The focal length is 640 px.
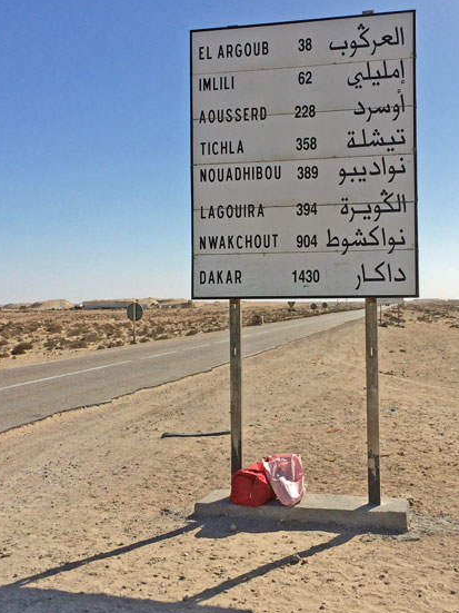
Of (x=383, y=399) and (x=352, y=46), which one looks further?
(x=383, y=399)

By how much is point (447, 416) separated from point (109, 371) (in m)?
10.8

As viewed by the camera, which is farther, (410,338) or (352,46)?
(410,338)

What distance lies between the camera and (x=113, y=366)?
2031 cm

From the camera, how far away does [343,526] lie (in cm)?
572

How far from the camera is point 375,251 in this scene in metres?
5.89

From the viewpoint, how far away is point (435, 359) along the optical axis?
66.7 feet

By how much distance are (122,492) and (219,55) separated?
4.69m

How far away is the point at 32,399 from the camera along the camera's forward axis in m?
13.8

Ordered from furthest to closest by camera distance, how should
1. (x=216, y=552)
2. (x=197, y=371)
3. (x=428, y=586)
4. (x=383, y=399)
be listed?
(x=197, y=371), (x=383, y=399), (x=216, y=552), (x=428, y=586)

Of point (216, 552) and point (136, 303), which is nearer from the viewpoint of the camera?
point (216, 552)

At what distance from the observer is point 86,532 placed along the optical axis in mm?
5847

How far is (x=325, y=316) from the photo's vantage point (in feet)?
241

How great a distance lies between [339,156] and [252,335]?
3060 cm

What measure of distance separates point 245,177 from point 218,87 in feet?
3.19

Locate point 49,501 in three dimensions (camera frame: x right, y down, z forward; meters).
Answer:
(-1.84, 2.00, 6.83)

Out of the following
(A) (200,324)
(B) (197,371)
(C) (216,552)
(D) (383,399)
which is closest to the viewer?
(C) (216,552)

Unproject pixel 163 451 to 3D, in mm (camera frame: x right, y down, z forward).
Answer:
(-888, 1970, 8954)

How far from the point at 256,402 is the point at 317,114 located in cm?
775

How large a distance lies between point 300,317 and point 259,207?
66061mm

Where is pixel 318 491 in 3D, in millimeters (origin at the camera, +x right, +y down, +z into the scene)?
(949, 1955, 6865)

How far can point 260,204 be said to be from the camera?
6.24 m

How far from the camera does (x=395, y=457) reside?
324 inches
